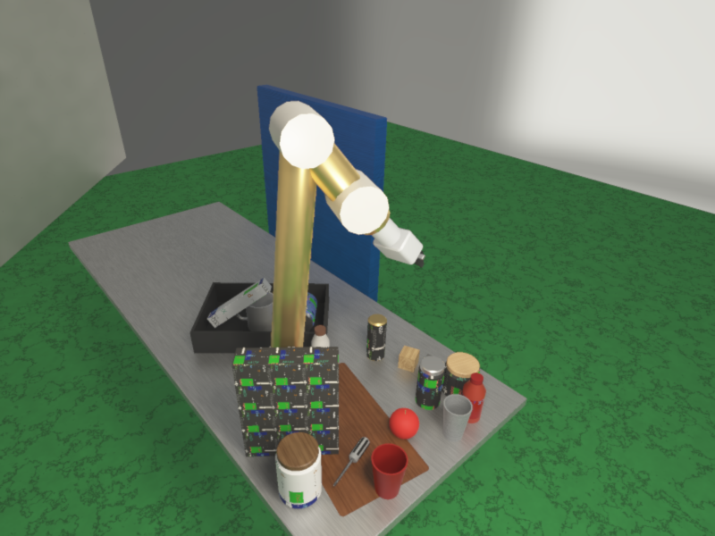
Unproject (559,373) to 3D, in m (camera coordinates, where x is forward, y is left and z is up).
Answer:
(2.432, -1.049, -0.549)

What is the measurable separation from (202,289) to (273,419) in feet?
2.52

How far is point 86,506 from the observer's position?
1764mm

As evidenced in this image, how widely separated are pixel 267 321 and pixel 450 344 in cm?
146.0

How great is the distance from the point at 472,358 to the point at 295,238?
1.944 feet

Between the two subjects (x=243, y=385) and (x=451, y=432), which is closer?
(x=243, y=385)

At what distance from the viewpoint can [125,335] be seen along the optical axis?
2.62 metres

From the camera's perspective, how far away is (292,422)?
3.310 ft

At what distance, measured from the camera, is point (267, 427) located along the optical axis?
101.2 cm

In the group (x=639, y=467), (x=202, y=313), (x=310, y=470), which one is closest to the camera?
(x=310, y=470)

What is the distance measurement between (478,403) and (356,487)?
1.139 feet

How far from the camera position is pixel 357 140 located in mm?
1947

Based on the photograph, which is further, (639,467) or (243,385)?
(639,467)

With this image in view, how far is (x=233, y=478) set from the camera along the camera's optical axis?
6.156ft

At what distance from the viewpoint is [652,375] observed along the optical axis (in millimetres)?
2436

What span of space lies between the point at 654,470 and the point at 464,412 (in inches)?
54.73

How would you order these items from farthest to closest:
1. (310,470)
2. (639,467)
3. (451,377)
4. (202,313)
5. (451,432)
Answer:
(639,467) → (202,313) → (451,377) → (451,432) → (310,470)

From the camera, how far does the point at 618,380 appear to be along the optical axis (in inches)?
94.58

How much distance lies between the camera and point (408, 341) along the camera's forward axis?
141.8 centimetres

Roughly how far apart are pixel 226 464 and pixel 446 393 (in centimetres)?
115.3

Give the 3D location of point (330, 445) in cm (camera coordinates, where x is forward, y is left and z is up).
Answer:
(105.2, 6.1, -39.8)

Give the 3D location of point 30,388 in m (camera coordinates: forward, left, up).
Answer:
(2.265, 1.576, -0.580)
